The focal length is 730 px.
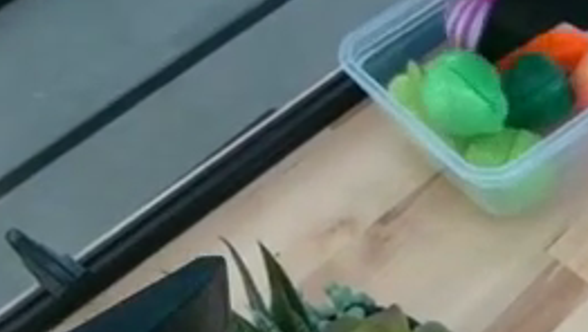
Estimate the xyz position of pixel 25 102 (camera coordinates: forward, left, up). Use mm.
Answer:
(2282, 804, 193)

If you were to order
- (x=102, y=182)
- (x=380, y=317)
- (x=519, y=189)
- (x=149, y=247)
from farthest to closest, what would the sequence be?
(x=102, y=182) > (x=149, y=247) > (x=519, y=189) > (x=380, y=317)

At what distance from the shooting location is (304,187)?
0.51m

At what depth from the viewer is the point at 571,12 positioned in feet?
1.16

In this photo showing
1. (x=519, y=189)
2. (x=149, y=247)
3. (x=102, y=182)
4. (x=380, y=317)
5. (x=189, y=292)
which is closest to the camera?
(x=189, y=292)

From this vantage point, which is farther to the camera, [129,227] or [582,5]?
[129,227]

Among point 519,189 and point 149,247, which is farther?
point 149,247

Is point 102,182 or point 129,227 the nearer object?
point 129,227

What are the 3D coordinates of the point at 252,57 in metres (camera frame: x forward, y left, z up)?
(2.066, 0.111, 0.306)

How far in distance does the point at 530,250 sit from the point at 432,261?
0.192 feet

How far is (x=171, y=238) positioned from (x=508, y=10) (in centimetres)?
27.0

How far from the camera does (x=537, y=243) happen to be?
41.7 cm

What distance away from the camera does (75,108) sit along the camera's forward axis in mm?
2171

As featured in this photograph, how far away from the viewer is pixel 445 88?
415 mm

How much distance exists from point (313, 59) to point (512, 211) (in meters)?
1.58

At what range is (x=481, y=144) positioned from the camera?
42.6 cm

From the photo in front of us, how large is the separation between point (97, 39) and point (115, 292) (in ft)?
6.60

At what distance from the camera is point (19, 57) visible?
245.9 centimetres

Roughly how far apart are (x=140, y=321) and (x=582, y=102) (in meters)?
0.40

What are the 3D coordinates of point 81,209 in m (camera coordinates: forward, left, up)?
(1.882, 0.525, -0.110)

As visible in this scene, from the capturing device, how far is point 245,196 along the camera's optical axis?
1.700ft

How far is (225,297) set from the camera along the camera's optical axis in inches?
4.26

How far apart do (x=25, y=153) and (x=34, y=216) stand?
263 mm
